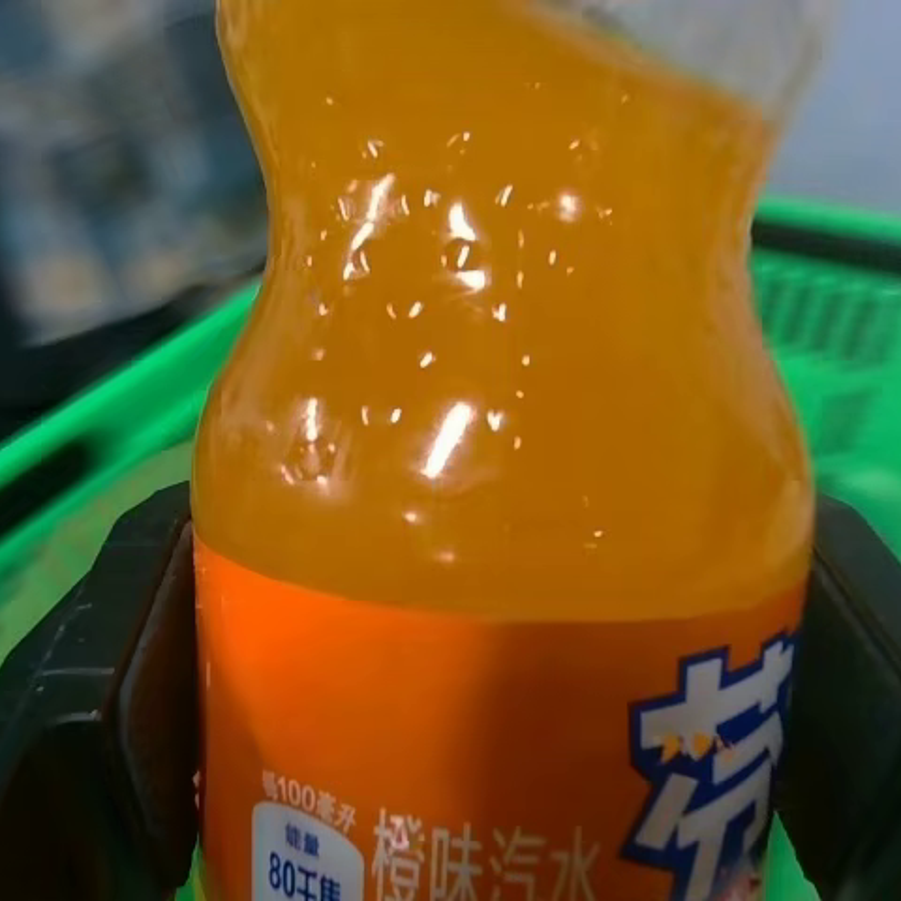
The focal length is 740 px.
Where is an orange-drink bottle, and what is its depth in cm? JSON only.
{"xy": [505, 432], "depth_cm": 5.9}
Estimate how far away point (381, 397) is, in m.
0.061
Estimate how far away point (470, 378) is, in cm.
6.0
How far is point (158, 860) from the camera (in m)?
0.063
